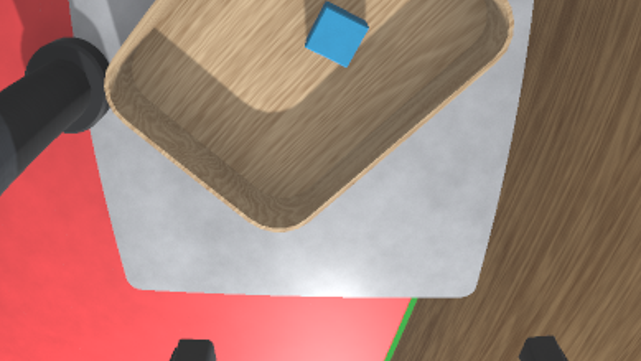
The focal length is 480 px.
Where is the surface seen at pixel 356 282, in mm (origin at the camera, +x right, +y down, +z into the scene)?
(40, 111, 510)

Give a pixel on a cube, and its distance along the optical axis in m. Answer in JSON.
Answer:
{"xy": [336, 33], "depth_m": 0.346}

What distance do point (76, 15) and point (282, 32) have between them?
186mm

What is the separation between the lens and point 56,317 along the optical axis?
55.0cm

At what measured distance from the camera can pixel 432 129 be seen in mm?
424

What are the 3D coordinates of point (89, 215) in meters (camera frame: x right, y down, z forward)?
(-0.248, 0.034, 0.471)

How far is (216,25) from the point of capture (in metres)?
0.38

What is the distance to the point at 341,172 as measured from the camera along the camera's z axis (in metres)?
0.41

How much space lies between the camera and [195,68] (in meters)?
0.40

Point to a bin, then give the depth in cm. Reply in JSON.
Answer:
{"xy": [284, 98], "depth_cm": 40.8}

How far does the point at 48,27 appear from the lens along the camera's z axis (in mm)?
374

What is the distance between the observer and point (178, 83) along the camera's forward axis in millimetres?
401

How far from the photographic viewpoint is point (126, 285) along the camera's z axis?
1.702 ft
